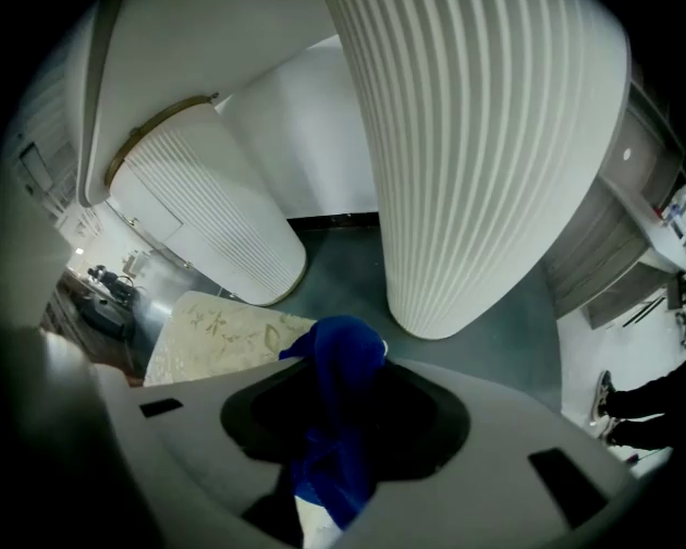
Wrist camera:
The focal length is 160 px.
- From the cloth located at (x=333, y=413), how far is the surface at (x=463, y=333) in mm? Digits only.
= 547
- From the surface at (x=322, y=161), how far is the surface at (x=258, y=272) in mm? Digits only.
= 486
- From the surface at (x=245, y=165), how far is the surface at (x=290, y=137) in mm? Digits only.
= 213
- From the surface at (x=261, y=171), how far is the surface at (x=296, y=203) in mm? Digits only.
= 220
